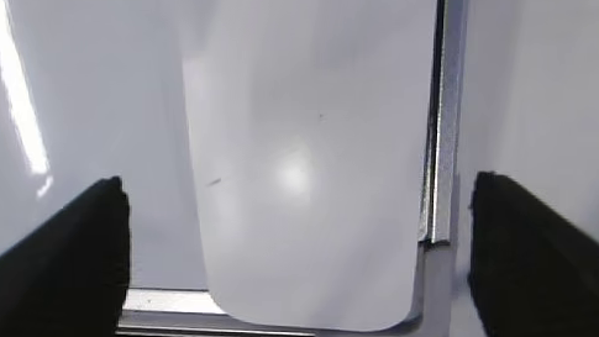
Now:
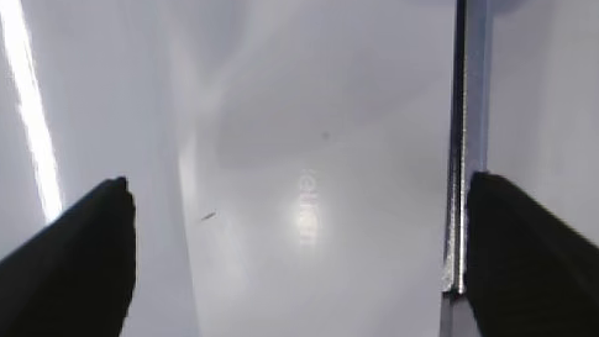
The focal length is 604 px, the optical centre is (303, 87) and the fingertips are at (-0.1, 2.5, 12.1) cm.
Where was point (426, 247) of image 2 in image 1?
[405, 205]
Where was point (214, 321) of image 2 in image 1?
[218, 269]
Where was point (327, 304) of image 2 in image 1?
[316, 253]
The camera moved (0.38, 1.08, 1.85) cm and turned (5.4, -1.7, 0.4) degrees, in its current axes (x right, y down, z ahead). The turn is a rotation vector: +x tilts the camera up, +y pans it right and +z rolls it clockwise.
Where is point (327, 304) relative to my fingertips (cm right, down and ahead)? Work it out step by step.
Same point in image 1: (316, 253)
Lens distortion: small, but the shift is too small to rely on once the turn is undone
Estimated depth ≈ 15.3 cm
Right of the camera = (x - centre x) * depth / focal length = (327 - 303) * 15.3 / 604 = 0.6 cm
Down from the camera = (y - centre y) * depth / focal length = (304 - 87) * 15.3 / 604 = 5.5 cm
Offset = (right, down, depth) - fingertips = (0.6, 5.5, 15.3) - (-0.1, 2.5, 12.1) = (0.7, 3.0, 3.2) cm
Would the fingertips close on that exact spot? no
